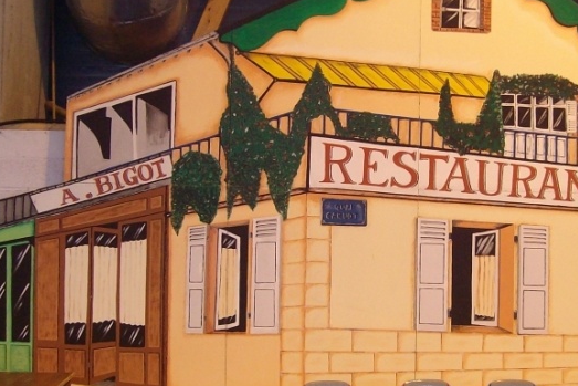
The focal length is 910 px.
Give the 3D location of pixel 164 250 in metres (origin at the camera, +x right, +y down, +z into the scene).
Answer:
(-0.94, 0.44, 7.09)

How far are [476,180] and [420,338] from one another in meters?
1.29

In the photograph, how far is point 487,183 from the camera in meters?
6.90

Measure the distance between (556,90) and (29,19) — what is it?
14.1ft

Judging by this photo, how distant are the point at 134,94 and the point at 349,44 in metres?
1.75

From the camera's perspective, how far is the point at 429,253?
22.3 feet

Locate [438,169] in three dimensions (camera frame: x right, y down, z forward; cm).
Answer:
(113, -18, 685)

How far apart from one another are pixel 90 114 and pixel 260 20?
5.15 feet

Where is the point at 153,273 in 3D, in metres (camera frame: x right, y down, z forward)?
(-1.03, 0.62, 7.11)

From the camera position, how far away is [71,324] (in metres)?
7.19

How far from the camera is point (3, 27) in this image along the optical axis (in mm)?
7424

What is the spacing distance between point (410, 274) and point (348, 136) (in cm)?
114

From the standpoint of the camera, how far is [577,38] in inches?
278

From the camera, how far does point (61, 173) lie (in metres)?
7.29

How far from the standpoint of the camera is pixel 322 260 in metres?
6.71

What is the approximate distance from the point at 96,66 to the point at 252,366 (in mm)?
3099

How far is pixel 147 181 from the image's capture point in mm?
7174

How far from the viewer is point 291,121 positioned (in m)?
6.80
